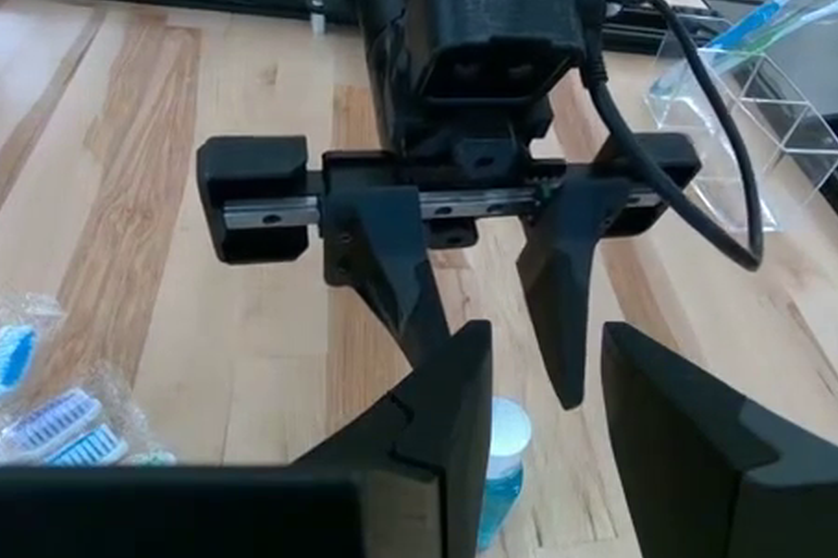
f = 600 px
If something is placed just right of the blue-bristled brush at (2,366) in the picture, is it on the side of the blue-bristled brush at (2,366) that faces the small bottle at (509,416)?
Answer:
Yes.
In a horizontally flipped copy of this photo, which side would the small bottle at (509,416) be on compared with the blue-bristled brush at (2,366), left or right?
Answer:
Left.
